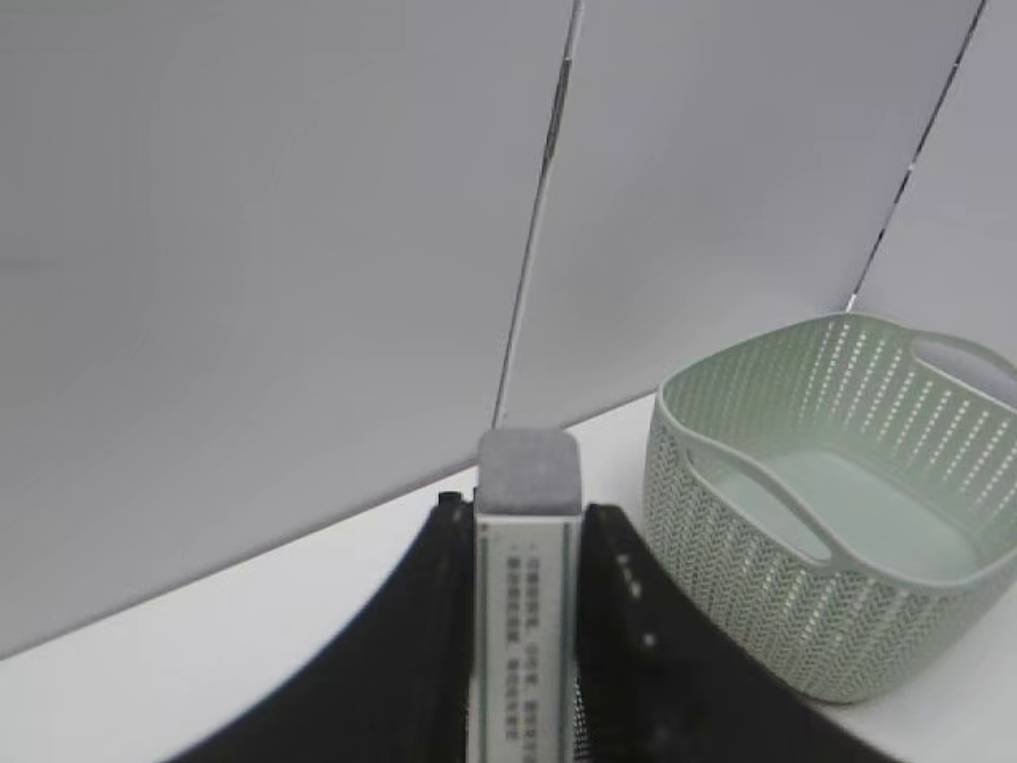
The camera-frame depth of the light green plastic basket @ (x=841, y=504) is 45.5 cm.
